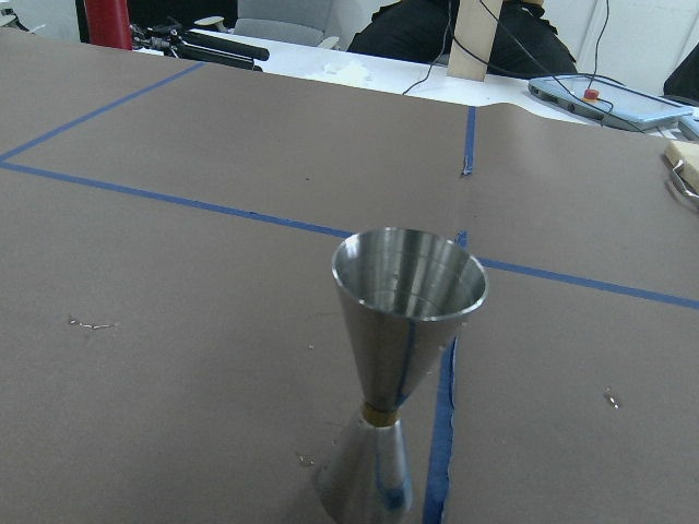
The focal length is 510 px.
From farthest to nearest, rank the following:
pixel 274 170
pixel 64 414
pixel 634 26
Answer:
pixel 634 26, pixel 274 170, pixel 64 414

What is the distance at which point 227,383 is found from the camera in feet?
0.86

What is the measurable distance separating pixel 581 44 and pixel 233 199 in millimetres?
2412

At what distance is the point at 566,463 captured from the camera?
242 mm

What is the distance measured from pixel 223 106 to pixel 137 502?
50.2cm

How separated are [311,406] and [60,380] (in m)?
0.13

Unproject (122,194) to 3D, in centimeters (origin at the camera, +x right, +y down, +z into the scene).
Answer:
(-18.5, -5.7, 41.4)

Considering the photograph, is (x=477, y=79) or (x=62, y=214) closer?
(x=62, y=214)

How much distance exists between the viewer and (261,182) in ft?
1.50

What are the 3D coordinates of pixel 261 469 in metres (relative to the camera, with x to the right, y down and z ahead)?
(-0.039, 0.091, 0.225)

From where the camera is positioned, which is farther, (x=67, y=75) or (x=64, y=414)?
(x=67, y=75)

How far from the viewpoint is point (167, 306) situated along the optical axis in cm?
30.8

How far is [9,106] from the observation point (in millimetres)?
550

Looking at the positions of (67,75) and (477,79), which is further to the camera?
(477,79)

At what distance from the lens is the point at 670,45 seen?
2.26 m

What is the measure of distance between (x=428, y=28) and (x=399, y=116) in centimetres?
92.3

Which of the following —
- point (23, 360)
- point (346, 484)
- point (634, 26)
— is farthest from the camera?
point (634, 26)

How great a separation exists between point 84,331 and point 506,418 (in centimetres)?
23.4

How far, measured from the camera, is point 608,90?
3.811 ft

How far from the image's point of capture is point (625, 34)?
226.4cm

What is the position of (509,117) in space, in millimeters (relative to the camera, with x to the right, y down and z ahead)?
(213, -197, 679)

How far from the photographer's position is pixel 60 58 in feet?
2.34

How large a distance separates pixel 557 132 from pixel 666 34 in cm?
213.0
